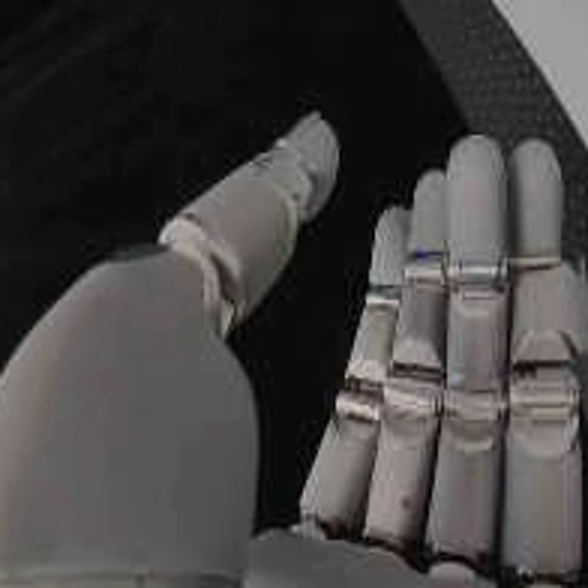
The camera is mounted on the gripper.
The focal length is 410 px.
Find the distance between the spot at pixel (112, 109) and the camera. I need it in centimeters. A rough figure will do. 98 centimetres
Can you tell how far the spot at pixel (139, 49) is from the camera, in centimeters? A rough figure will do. 104 centimetres
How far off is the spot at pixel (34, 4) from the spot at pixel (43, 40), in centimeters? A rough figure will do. 18 centimetres
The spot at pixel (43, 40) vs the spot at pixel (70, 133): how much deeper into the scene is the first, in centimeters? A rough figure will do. 19 centimetres
